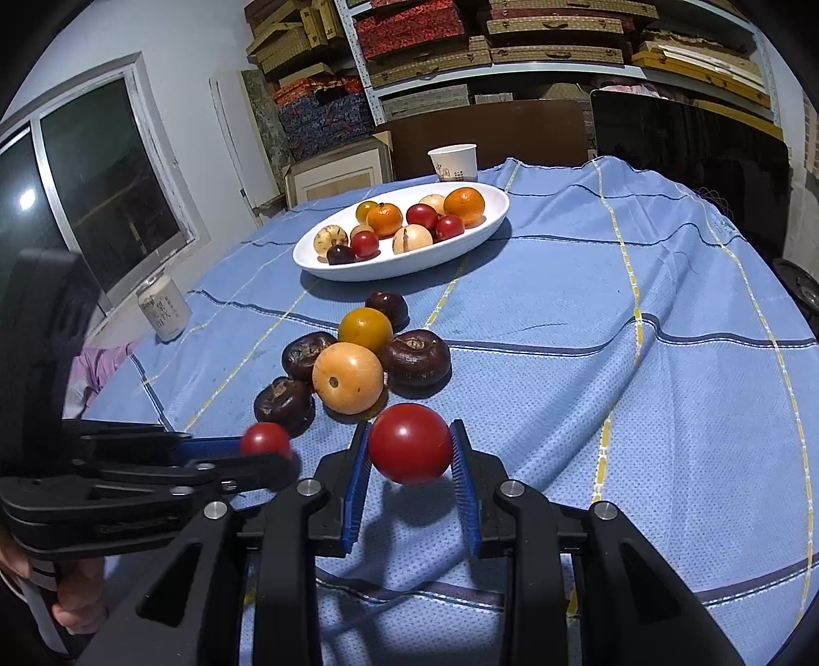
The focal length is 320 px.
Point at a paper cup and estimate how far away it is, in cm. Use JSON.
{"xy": [456, 163], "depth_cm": 39.2}
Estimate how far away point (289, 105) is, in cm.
125.0
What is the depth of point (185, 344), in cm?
33.1
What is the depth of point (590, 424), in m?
0.13
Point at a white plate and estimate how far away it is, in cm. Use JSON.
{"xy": [388, 264], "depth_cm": 25.7}
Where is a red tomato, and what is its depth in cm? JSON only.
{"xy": [410, 442], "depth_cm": 10.0}
